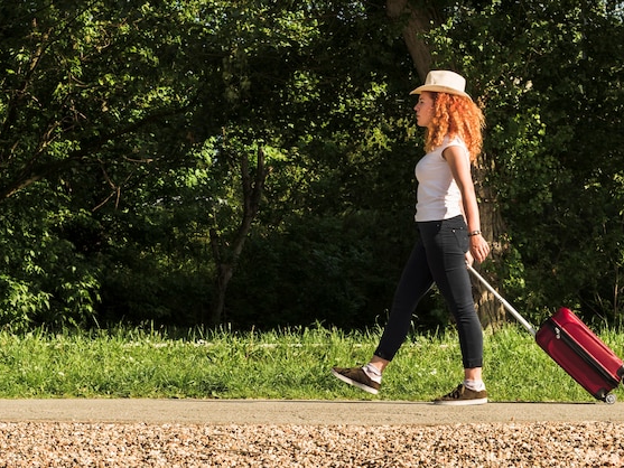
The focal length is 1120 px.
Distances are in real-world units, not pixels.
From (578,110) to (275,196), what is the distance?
517 inches

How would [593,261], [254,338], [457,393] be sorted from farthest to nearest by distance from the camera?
[593,261] → [254,338] → [457,393]

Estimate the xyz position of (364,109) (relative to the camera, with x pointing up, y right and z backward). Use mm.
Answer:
(1846, 778, -16547)

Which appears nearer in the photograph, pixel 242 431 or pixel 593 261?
pixel 242 431

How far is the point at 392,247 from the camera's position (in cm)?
2542

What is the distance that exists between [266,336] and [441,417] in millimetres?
3869

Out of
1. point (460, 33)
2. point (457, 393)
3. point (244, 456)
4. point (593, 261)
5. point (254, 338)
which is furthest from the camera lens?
point (593, 261)

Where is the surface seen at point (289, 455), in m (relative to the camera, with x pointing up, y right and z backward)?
(-1.01, -0.10, -5.12)

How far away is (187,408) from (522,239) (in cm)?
843

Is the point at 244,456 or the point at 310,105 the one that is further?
the point at 310,105

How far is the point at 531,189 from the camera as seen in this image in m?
13.7

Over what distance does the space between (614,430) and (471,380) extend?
3.88 ft

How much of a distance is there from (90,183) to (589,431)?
53.5ft

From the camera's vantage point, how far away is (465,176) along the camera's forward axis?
633 cm

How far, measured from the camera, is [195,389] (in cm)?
743

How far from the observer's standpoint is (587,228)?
57.5 ft

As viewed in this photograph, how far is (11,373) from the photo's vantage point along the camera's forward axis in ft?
26.3

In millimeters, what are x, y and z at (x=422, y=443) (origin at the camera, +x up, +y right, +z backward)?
(-989, 522, -5270)

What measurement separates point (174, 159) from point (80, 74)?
289 centimetres

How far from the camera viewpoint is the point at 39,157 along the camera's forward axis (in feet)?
62.0

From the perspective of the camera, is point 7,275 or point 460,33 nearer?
point 460,33

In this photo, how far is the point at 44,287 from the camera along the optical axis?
1931 centimetres

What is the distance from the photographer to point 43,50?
57.6 ft
